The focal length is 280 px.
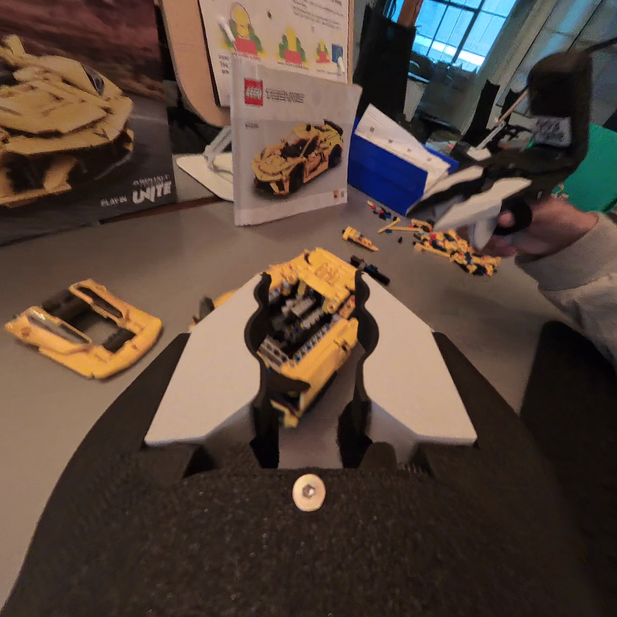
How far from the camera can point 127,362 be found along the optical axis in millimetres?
236

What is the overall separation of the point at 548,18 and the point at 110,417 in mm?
7727

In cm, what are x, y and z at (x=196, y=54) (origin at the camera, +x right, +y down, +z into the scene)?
(-12.8, -29.1, 31.3)

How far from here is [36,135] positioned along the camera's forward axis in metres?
0.261

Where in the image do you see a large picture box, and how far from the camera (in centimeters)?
[57, 113], 26.3 centimeters

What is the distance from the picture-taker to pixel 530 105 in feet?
0.870

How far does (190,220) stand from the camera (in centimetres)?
39.9

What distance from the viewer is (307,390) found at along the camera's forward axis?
20.3cm

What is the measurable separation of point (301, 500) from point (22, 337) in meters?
0.282

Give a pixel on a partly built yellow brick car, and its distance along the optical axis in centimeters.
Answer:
[307,327], 26.0 centimeters

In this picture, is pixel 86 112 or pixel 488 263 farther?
pixel 488 263

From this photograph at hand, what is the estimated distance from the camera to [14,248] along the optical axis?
0.291 meters

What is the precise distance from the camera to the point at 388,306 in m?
0.105

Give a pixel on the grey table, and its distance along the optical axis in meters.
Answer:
(164, 256), 0.338 meters

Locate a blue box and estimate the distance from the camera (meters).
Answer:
(389, 170), 0.568 meters

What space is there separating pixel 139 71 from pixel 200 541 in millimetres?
415

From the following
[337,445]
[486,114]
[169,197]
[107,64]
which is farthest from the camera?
[486,114]

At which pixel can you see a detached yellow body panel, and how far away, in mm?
[85, 331], 251 mm

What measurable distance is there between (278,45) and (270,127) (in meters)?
0.124

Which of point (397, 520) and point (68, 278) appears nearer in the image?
point (397, 520)

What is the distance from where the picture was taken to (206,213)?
420 mm

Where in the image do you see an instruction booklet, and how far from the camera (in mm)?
[289,141], 403 mm

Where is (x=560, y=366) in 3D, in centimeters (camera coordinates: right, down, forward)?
(32.6, 7.5, 35.2)
